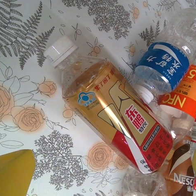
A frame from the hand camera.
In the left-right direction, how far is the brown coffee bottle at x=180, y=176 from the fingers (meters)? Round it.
0.10 meters to the right.

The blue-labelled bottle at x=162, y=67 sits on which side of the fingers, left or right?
Right.

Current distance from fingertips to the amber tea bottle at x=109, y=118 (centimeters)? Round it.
6 centimeters.

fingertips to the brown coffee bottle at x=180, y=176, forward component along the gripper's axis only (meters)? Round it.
0.09 meters.

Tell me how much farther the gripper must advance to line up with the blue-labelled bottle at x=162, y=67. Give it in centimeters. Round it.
13 centimeters.

